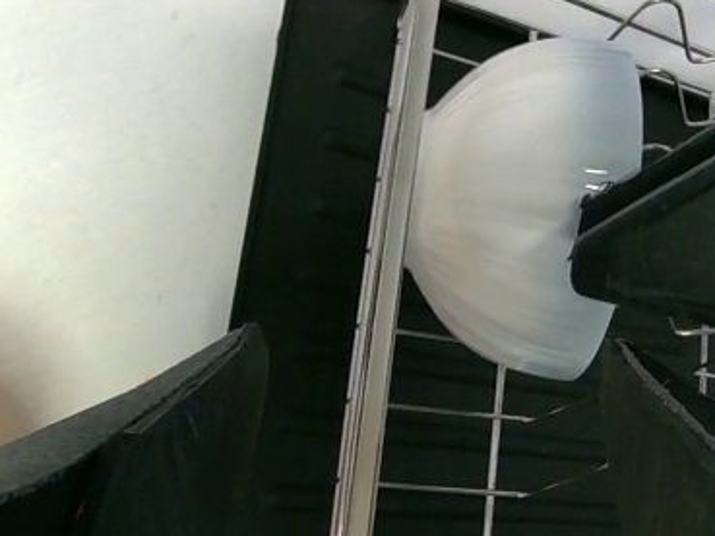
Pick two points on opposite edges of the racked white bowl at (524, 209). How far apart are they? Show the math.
Real span ≈ 10.1 cm
Edges: (495, 362), (549, 39)
Span in pixels = √((549 − 495)² + (362 − 39)²) = 327 px
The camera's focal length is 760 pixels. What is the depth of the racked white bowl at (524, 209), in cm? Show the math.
Depth = focal length × real span / span in pixels = 760 × 10.1 / 327 = 23.5 cm
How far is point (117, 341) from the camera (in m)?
0.306
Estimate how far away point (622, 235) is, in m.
0.160
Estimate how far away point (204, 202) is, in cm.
32.8
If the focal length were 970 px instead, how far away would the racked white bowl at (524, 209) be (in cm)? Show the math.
Depth = focal length × real span / span in pixels = 970 × 10.1 / 327 = 30.0 cm
